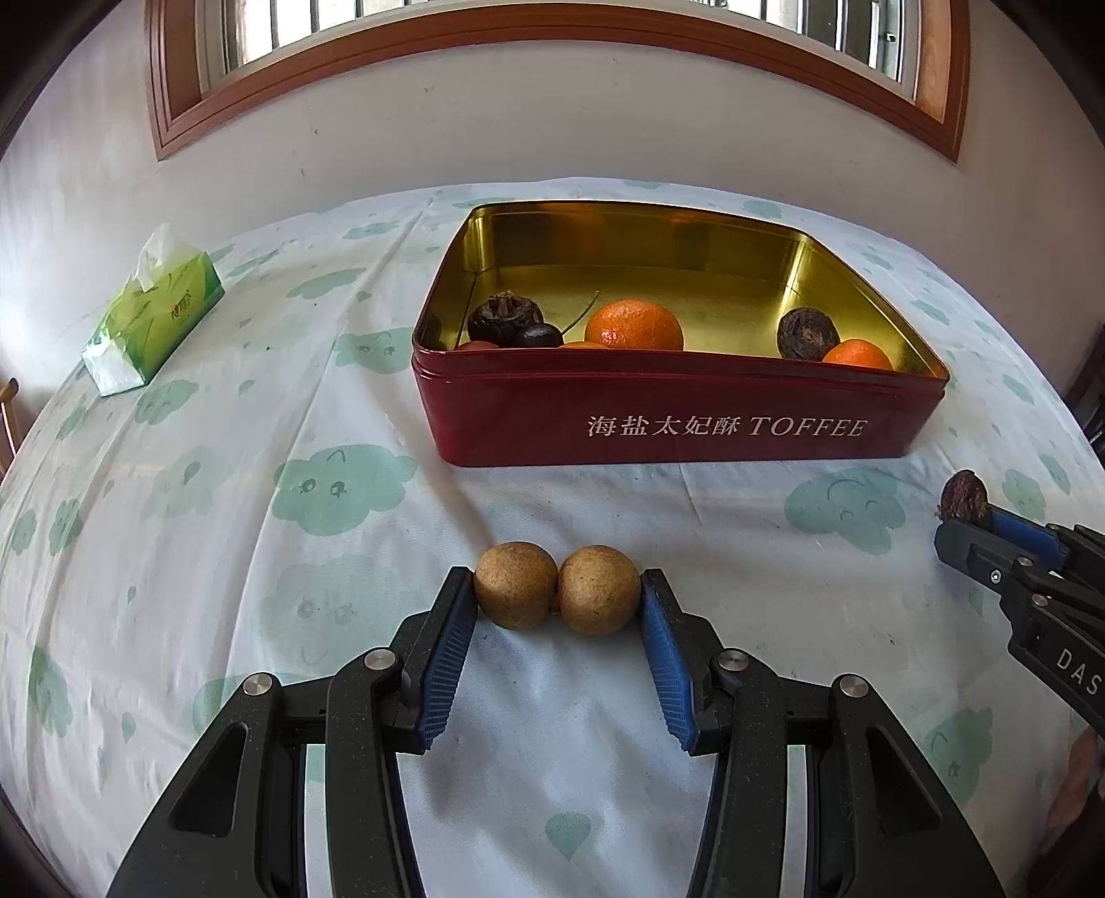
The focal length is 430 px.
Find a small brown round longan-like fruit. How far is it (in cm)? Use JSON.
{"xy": [600, 581], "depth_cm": 10.5}
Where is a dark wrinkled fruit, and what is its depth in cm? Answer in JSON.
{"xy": [807, 335], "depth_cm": 18.8}
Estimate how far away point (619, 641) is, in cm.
11.8
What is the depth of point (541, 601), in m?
0.110
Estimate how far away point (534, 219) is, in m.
0.241
